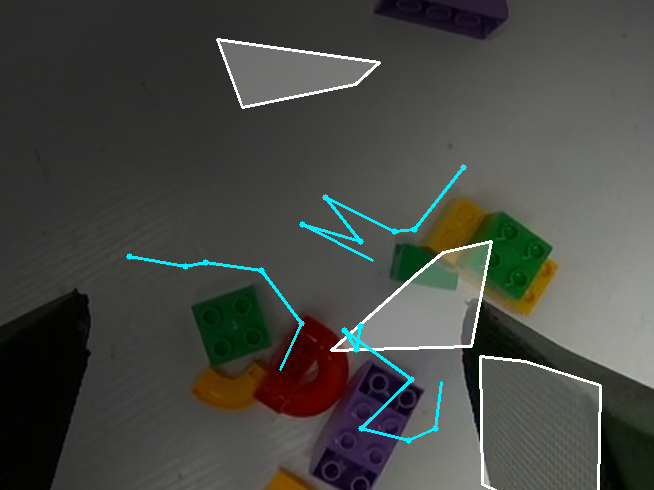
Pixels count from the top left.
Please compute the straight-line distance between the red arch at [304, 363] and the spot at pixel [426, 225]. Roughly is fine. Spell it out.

Ten centimetres.

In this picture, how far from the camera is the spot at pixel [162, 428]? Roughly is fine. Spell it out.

Thirty-two centimetres.

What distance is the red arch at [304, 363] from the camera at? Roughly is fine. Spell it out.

Thirty-two centimetres.

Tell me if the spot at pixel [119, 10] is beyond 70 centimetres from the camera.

Nope.

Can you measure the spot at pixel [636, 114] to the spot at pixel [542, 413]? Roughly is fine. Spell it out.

Thirty-two centimetres.

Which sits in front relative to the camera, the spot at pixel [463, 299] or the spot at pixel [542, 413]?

The spot at pixel [542, 413].

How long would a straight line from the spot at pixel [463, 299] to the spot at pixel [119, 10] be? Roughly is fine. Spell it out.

Twenty-four centimetres.

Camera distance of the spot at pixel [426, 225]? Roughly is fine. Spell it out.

Thirty-five centimetres.

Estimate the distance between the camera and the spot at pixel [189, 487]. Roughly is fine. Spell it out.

Thirty-three centimetres.

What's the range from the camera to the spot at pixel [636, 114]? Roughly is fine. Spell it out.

Thirty-seven centimetres.

